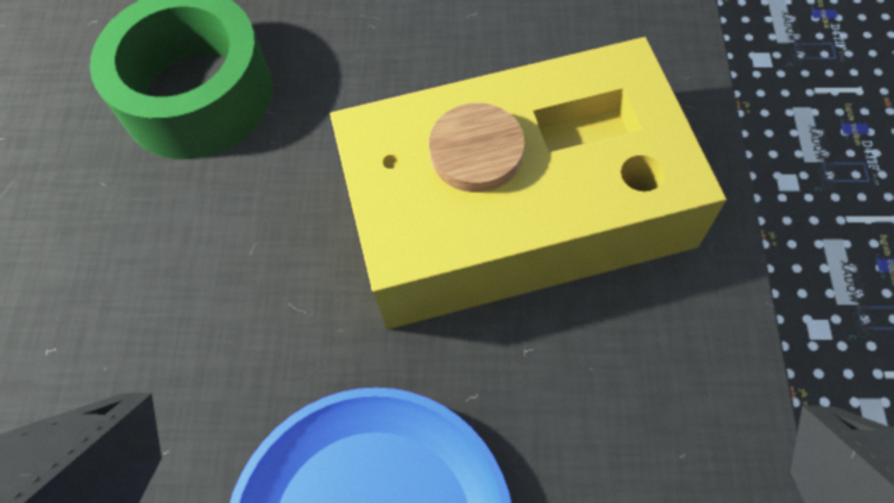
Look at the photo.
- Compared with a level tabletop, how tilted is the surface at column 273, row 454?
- ~45°
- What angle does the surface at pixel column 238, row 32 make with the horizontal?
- ~0°
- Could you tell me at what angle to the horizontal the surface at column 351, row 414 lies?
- ~40°
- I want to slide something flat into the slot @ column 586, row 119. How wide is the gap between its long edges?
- ~3.1 centimeters
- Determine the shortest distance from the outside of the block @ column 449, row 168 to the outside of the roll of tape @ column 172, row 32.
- ~7.4 centimeters
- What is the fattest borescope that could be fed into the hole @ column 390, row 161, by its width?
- ~1.0 centimeters
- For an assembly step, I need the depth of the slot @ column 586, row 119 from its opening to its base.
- ~2.1 centimeters
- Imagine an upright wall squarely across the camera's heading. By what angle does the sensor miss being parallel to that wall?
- ~64°
